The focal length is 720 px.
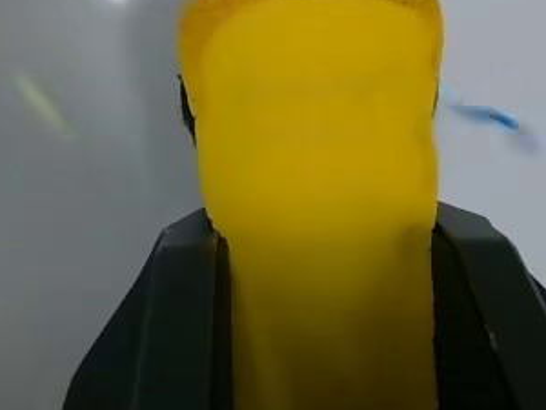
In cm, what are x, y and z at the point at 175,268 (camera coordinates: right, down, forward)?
(-1.1, 0.7, 7.8)

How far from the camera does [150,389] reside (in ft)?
0.22

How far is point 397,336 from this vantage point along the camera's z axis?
0.09 meters

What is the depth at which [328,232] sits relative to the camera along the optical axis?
86mm

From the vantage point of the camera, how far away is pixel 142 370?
6.7 cm

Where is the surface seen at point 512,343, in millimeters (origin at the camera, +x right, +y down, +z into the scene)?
(23, 13, 70)

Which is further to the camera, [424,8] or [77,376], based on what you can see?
[424,8]

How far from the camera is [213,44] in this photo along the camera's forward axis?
88mm

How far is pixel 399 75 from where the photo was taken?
0.300 ft

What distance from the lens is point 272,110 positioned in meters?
0.09

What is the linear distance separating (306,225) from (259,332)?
0.01 metres

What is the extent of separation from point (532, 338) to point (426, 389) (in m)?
0.02

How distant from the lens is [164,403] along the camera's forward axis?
0.07 meters

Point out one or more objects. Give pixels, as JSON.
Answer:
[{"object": "small blue dash", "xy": [488, 117]}]
